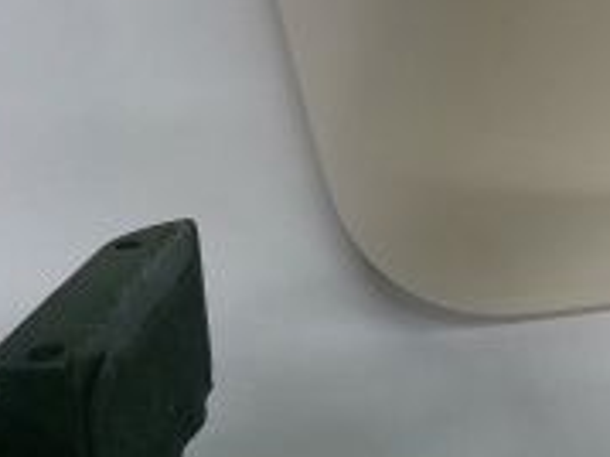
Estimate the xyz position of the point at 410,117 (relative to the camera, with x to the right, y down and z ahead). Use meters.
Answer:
(0.015, -0.015, 0.104)

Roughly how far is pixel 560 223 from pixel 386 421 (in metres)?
0.052

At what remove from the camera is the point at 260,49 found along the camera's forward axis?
0.624 feet

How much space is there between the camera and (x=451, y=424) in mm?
139

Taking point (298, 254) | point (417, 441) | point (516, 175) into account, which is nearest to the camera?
point (516, 175)

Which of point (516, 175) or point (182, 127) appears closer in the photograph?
point (516, 175)

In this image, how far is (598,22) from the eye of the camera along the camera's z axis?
0.255 ft

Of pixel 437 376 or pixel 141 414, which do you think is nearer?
pixel 141 414

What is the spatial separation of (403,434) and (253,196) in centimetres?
6.1

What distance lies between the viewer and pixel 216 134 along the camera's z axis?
174mm

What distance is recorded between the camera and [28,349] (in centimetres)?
7.5

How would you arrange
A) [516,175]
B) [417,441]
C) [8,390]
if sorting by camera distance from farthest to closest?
[417,441], [516,175], [8,390]

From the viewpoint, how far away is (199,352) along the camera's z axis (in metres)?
0.102

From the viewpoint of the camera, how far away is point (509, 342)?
0.150 m

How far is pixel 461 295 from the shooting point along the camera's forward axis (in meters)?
0.139

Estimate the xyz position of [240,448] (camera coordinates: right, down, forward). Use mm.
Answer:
(-12, 40, 134)

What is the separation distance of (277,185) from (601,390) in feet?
0.271

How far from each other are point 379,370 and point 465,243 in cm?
3.7

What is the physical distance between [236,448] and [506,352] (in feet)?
0.190

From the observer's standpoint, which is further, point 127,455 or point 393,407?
point 393,407

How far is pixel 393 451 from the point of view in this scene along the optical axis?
136 mm

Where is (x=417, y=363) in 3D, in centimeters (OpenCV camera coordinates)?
(2.3, 2.7, 14.6)

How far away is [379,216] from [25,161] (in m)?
0.079
